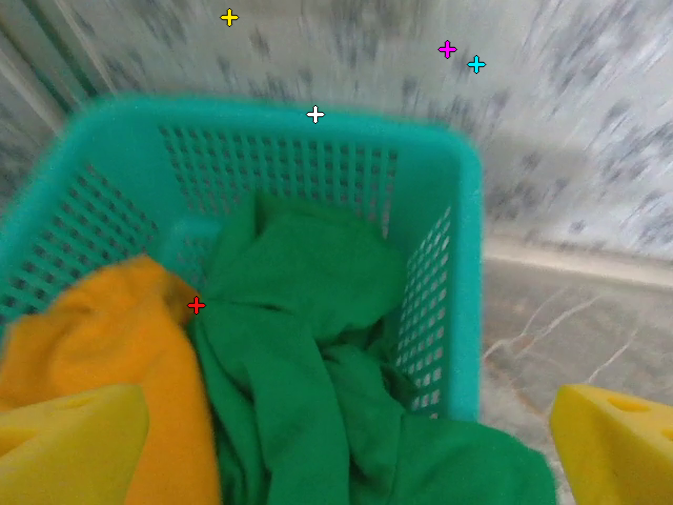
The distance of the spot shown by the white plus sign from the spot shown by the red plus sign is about 141 mm.
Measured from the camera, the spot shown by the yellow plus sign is 231 mm away.
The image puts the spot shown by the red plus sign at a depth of 253 mm.
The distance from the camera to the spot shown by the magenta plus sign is 220 mm.
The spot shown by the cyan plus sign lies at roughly 223 mm from the camera.
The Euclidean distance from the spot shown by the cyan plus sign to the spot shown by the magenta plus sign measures 18 mm.
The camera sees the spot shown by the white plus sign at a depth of 260 mm.
